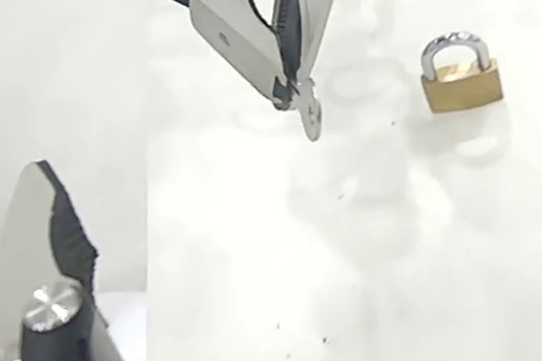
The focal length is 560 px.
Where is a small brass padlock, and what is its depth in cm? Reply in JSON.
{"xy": [455, 84], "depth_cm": 32.6}
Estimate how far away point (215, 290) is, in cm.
34.1
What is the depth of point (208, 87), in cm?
43.9
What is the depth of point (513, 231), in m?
0.292
